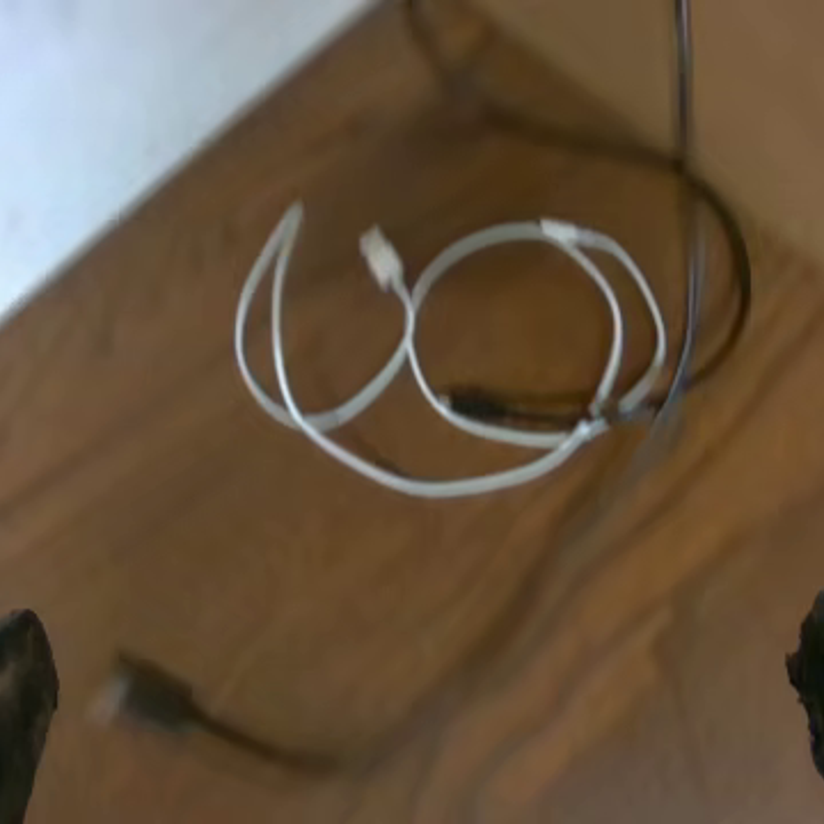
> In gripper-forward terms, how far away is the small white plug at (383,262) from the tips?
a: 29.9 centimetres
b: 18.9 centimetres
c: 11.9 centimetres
a
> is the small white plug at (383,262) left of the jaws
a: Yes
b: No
a
